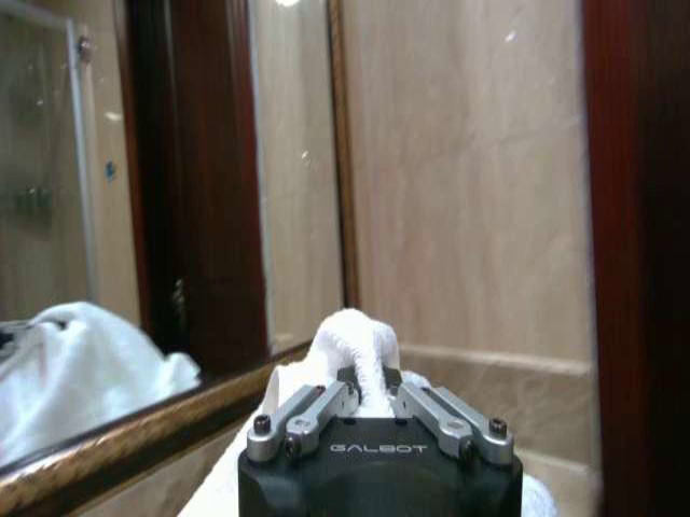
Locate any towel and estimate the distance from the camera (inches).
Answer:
[356, 337], 8.3 inches
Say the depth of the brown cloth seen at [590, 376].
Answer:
I don't see the brown cloth anywhere in the frame.
